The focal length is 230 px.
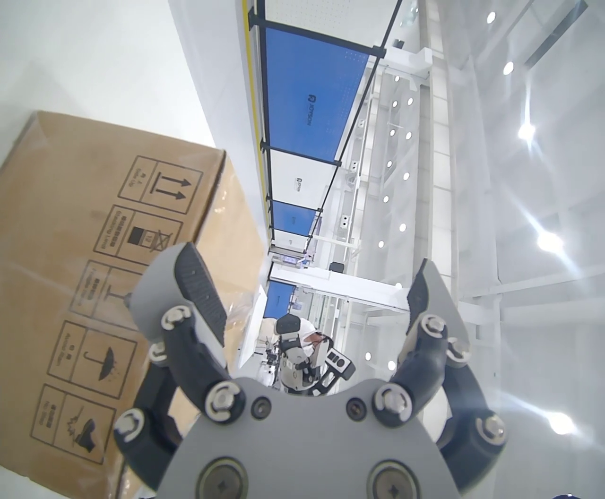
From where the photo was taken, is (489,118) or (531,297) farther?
(489,118)

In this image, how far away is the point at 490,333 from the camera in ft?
13.038

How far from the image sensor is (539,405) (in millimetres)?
3034

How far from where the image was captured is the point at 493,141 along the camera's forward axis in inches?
167.93

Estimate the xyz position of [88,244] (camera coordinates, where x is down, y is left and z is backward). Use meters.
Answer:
(-0.003, 0.139, -0.136)

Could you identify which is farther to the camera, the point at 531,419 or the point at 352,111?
the point at 531,419

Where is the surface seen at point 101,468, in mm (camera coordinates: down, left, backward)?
(121, 114, -110)

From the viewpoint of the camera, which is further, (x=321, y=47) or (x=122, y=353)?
(x=321, y=47)

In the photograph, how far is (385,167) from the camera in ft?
22.503

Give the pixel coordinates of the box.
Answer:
(109, 227)

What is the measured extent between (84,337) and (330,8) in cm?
241.7

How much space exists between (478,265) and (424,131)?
3710 mm

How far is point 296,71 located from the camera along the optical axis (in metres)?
2.080

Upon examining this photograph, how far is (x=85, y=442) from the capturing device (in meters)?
0.112

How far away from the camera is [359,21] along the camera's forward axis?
1644 millimetres

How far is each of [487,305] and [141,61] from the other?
5.455 meters

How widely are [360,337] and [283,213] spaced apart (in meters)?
4.276

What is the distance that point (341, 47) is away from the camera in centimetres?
183.5
